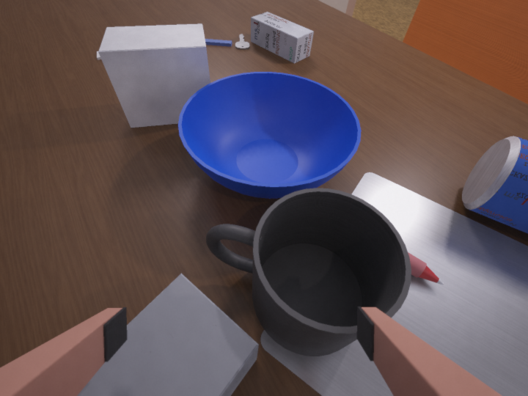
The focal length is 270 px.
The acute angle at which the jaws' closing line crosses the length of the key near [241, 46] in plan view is 86 degrees.
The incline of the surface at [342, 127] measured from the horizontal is 66 degrees.
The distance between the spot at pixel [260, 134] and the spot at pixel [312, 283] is 7.3 in.
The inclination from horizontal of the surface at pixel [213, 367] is 0 degrees.
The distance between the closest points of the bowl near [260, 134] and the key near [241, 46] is 7.6 in.
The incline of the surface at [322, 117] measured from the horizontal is 58 degrees.
